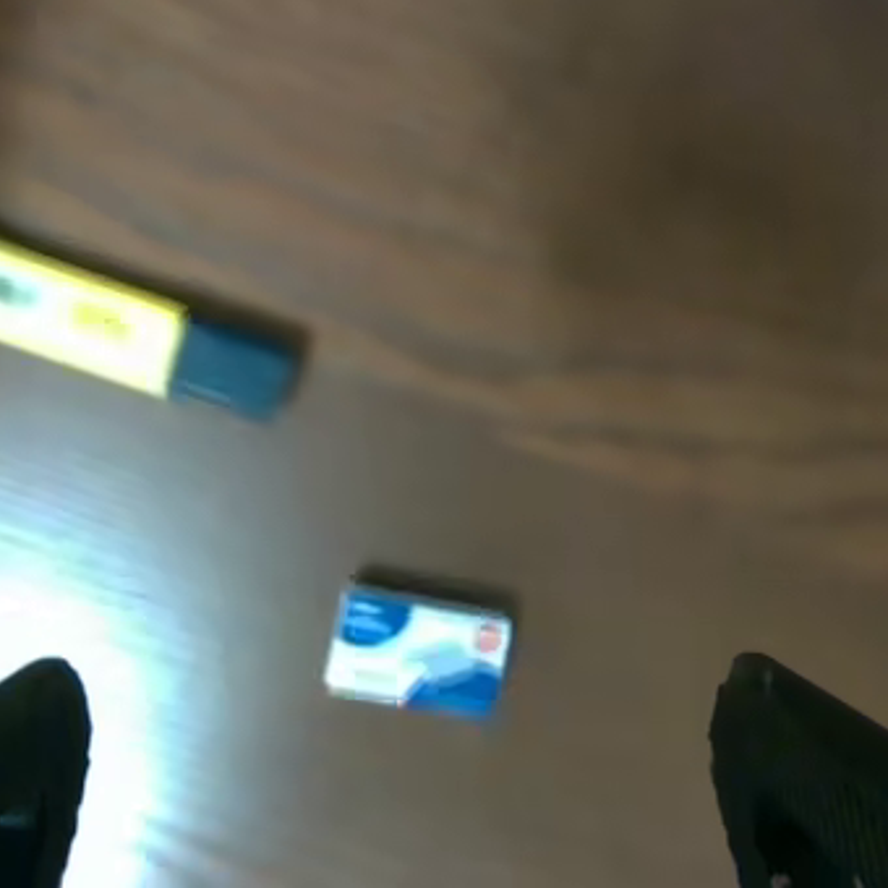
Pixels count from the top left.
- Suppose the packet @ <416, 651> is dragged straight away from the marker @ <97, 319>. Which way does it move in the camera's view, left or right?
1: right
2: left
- 1
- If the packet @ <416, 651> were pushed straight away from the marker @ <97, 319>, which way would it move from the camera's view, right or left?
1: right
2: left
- 1
